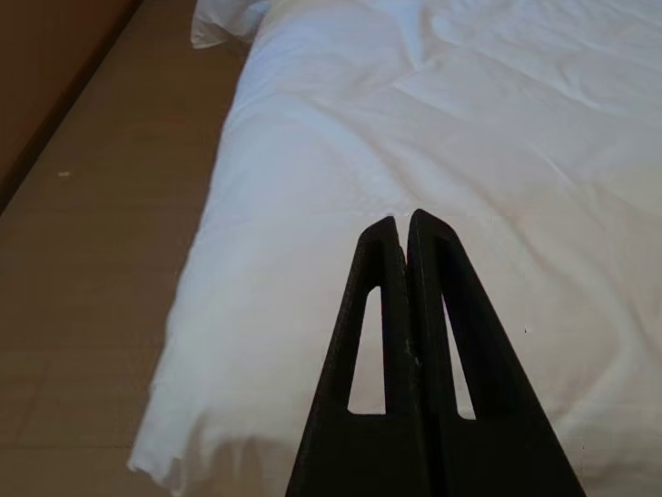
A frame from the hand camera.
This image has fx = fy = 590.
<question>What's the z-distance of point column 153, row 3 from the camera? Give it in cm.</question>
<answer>233.1</answer>
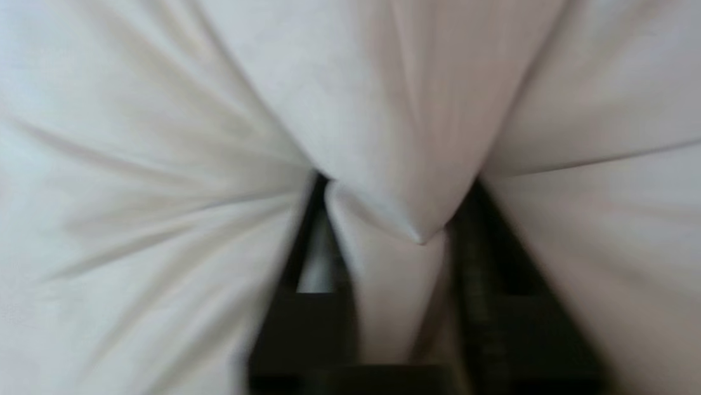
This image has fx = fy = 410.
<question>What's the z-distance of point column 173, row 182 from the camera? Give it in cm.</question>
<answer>15.5</answer>
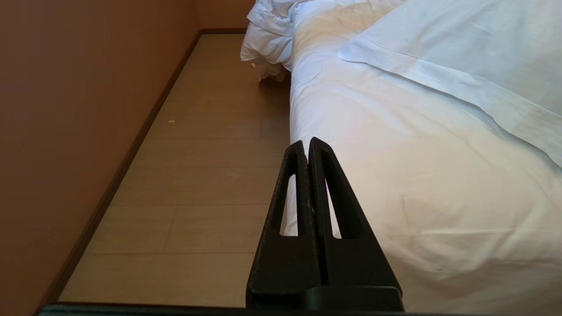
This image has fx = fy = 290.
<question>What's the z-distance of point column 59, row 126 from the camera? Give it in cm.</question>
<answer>89.6</answer>
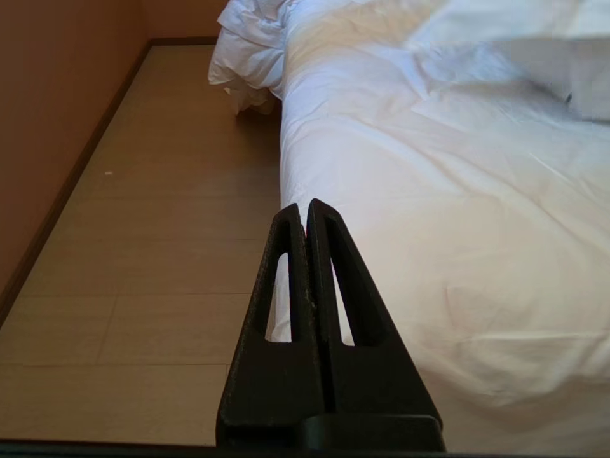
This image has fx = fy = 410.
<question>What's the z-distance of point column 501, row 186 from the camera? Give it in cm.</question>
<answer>46.4</answer>
